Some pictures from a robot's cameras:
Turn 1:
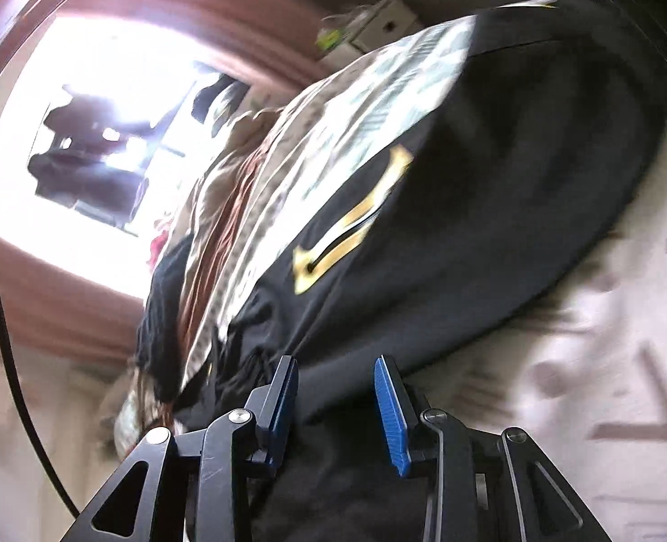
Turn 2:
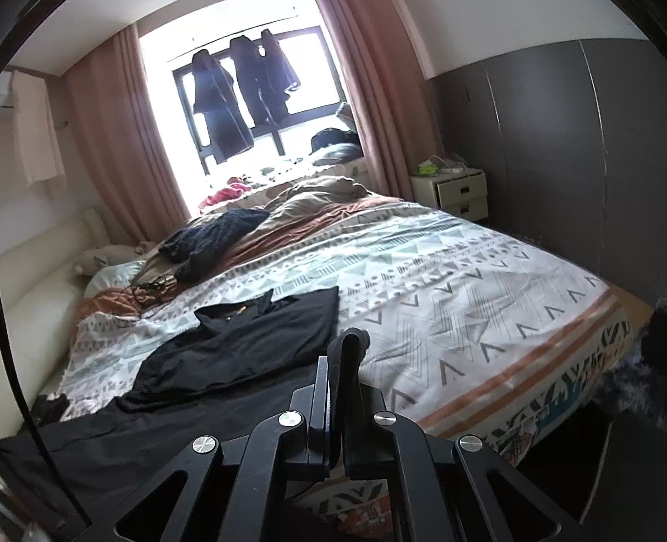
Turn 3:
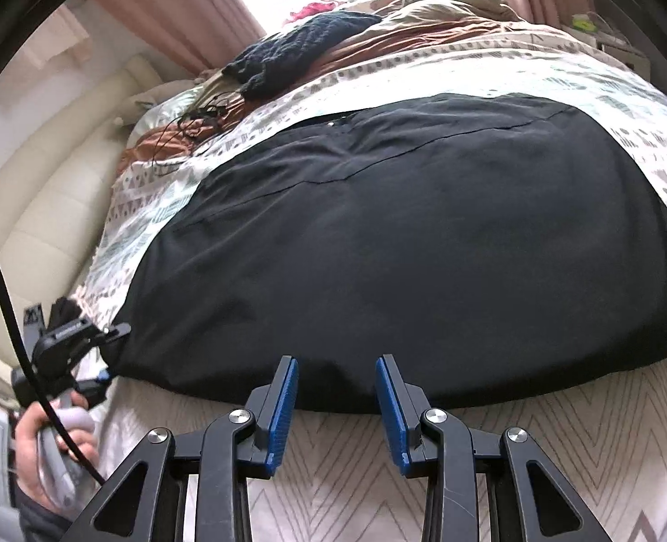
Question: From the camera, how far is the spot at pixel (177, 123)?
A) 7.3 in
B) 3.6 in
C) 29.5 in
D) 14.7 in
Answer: C

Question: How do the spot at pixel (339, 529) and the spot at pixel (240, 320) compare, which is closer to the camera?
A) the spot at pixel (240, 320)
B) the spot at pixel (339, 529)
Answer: B

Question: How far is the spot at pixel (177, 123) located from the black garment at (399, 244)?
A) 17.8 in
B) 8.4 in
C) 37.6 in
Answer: C

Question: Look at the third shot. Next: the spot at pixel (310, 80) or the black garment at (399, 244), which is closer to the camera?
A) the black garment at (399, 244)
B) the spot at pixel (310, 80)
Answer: A

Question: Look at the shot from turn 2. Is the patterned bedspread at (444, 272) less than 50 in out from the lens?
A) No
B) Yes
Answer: B

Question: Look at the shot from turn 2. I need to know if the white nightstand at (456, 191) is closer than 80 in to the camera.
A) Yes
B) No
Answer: A

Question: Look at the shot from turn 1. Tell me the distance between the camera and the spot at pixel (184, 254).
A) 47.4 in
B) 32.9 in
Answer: B

